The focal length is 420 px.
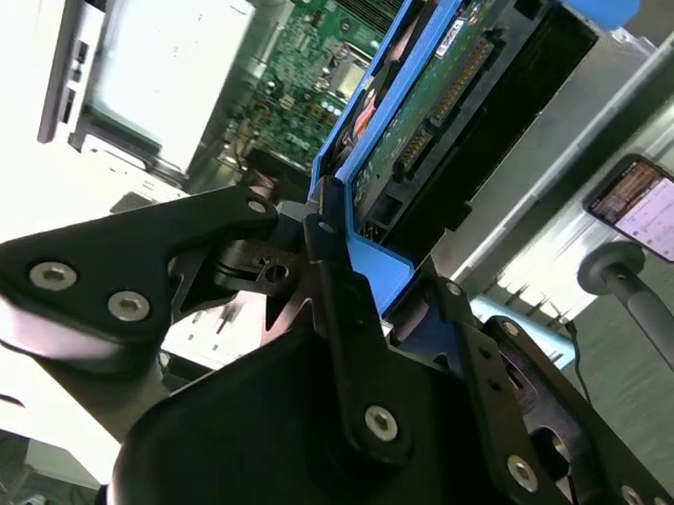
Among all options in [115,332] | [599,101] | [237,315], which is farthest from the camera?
[237,315]

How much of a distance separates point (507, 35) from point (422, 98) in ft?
0.091

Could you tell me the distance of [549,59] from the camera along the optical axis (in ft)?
0.348

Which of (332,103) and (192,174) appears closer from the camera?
(192,174)

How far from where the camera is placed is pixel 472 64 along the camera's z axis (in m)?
0.111

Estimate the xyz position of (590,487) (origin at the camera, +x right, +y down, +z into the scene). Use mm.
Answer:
(51, 48, 83)

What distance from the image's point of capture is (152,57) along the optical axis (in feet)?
0.913

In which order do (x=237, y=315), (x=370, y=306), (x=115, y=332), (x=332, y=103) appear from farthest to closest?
(x=237, y=315) > (x=332, y=103) > (x=370, y=306) > (x=115, y=332)

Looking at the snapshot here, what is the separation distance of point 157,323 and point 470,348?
0.067 metres

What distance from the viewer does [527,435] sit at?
79 millimetres

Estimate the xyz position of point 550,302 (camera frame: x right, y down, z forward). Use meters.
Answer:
(0.296, 0.072, 0.574)

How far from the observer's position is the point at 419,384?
86mm

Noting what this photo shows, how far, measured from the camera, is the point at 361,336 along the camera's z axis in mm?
82

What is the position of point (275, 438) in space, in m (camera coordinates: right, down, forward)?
(-0.009, 0.029, 0.063)

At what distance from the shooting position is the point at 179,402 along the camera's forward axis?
62 mm

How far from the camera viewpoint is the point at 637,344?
1.671 meters

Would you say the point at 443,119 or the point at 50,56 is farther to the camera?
the point at 50,56

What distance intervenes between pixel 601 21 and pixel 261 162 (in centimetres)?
31.9

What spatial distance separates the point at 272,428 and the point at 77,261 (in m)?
0.043

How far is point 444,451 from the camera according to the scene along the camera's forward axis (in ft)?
0.245

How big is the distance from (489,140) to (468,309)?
0.049 m

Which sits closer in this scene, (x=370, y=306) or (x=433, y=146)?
(x=370, y=306)

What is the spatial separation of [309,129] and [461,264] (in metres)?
0.212
